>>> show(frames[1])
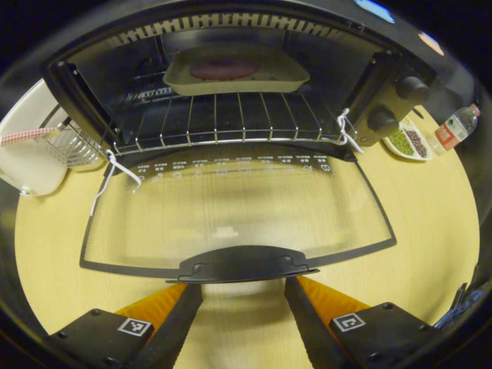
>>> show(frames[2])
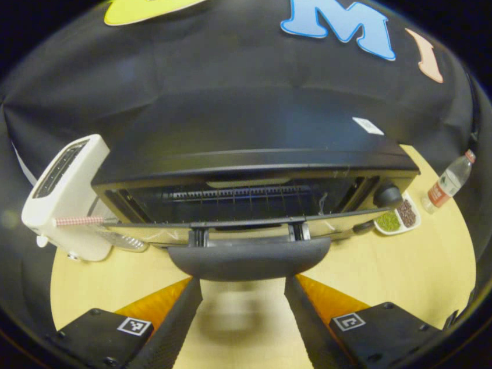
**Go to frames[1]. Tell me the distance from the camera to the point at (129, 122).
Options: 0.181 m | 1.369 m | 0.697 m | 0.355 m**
0.181 m

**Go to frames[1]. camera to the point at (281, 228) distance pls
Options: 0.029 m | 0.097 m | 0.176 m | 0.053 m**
0.176 m

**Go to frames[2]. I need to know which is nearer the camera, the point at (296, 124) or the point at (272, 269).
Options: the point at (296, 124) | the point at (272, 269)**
the point at (272, 269)

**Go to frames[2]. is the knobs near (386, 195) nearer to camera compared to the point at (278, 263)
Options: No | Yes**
No

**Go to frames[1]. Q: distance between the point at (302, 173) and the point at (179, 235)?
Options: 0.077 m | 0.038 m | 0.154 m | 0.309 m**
0.154 m

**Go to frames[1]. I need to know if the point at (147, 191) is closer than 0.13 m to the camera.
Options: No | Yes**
No

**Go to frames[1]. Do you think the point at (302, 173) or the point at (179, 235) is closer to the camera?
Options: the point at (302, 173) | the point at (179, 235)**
the point at (179, 235)

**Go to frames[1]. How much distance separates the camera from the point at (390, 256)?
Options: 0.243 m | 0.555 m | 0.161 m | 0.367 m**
0.161 m

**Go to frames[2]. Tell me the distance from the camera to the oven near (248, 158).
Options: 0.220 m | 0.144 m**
0.144 m

